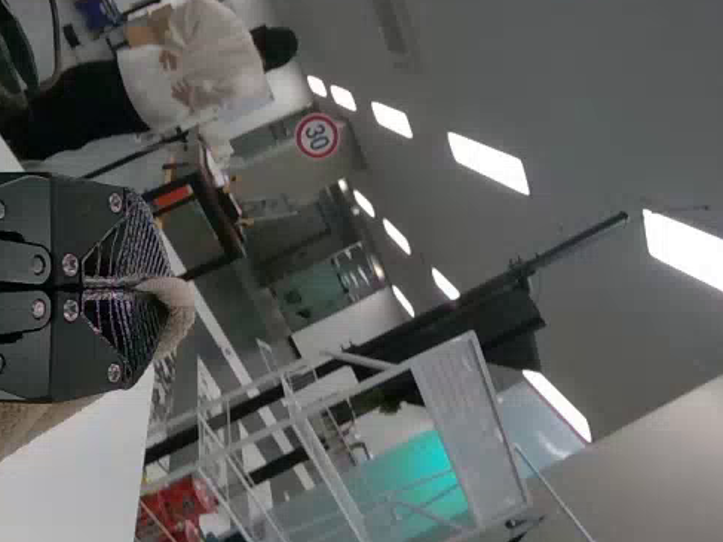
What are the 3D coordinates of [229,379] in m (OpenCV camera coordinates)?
(-1.254, 1.035, 5.552)

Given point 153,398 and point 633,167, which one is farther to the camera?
point 153,398

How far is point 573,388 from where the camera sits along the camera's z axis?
15.989 ft

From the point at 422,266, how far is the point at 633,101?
15.257 ft

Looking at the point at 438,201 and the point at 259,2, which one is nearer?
the point at 438,201

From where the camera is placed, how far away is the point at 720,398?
2.373 metres

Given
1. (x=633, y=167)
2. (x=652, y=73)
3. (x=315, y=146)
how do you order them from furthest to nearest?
(x=315, y=146)
(x=633, y=167)
(x=652, y=73)

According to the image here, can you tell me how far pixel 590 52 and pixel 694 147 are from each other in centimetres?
70.1

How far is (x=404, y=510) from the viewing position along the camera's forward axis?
2.391m

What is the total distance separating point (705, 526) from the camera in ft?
6.408

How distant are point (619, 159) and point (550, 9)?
817mm

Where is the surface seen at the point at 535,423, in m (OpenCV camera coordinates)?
(0.828, 0.732, 2.762)

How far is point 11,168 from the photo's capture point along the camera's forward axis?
33.09 inches

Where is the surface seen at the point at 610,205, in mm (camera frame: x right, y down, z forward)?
(1339, -351, 3127)

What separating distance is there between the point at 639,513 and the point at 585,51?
6.720 feet

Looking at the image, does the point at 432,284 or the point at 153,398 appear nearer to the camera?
the point at 153,398

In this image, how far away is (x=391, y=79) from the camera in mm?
5663

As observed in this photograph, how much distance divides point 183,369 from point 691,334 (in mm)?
3274

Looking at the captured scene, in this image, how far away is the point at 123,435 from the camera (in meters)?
0.782

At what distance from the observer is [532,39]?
3.152 meters

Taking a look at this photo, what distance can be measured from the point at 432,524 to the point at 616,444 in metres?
0.832

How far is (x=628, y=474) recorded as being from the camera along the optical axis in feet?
7.371

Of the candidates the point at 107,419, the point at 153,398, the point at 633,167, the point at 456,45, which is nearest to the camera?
the point at 107,419
